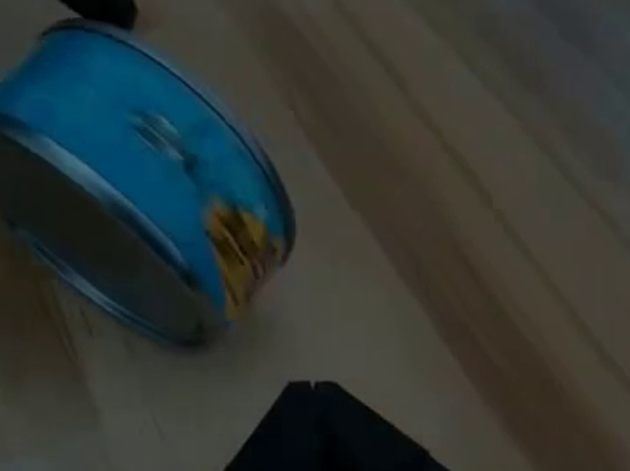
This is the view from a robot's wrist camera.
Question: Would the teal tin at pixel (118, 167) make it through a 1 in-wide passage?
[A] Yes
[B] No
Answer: B

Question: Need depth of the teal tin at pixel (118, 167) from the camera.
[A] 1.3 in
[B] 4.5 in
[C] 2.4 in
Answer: B

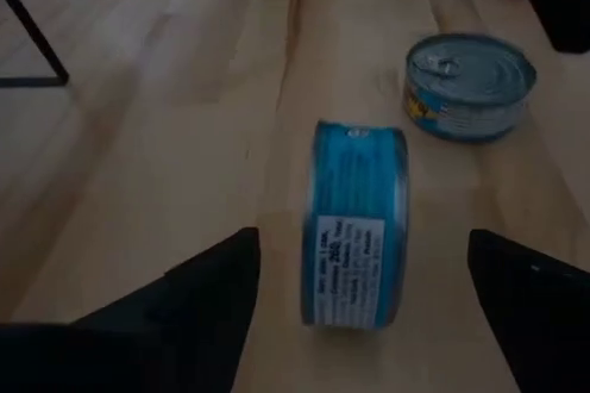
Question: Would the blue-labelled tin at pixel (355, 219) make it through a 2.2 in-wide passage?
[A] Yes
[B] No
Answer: A

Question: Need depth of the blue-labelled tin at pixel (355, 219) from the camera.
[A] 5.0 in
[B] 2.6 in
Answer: A

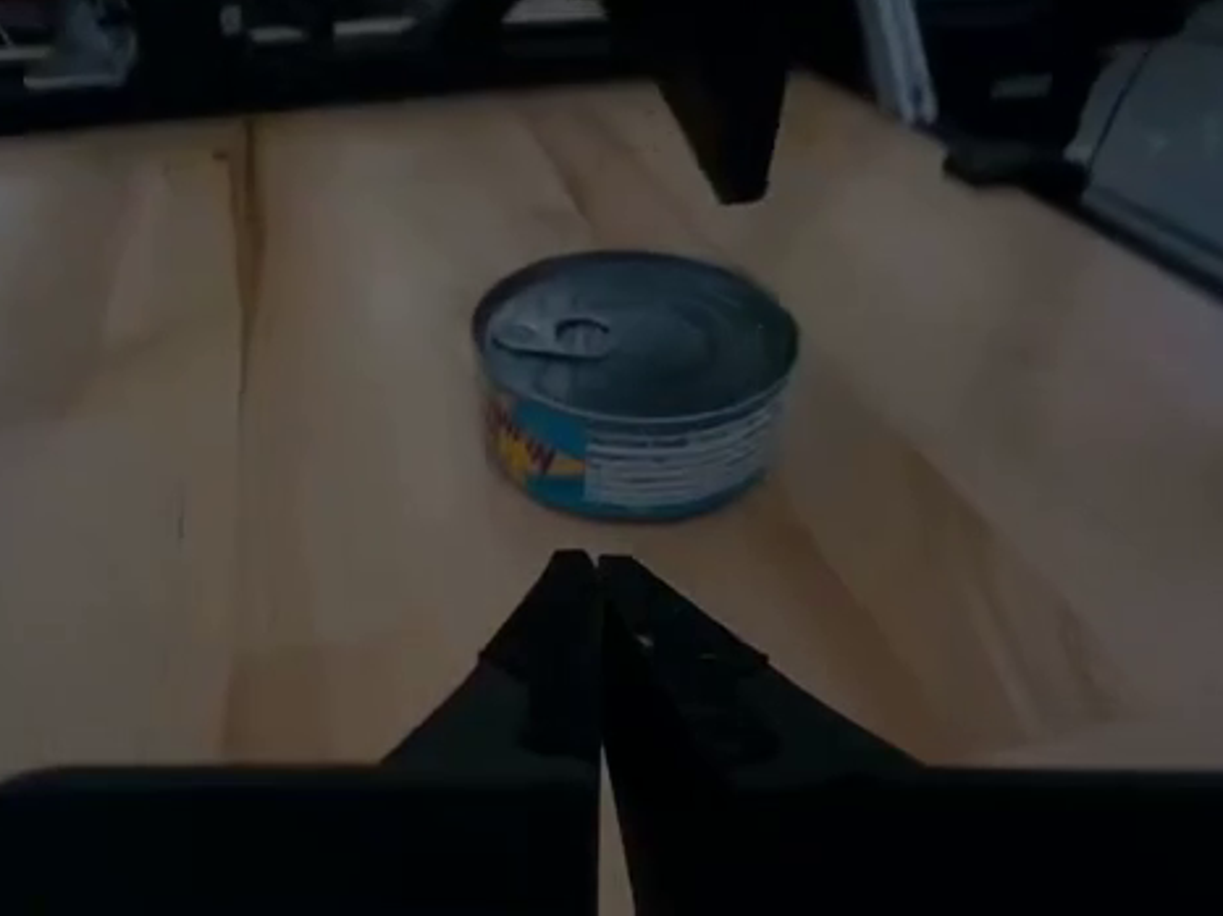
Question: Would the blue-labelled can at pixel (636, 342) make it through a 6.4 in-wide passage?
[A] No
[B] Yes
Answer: B

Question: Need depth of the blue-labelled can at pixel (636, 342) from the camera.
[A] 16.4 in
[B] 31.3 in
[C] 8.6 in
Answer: C

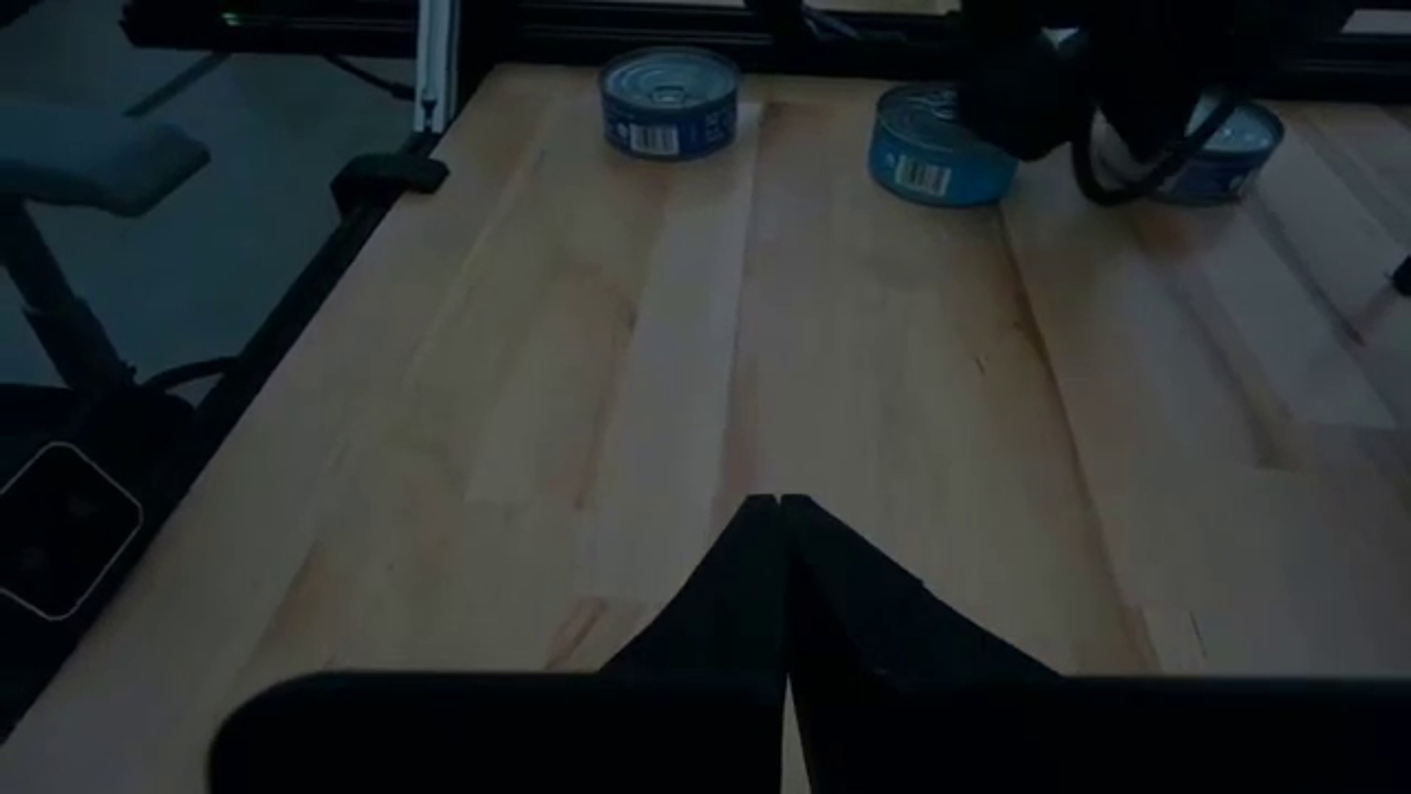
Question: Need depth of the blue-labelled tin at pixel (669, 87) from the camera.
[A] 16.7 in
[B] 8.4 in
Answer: A

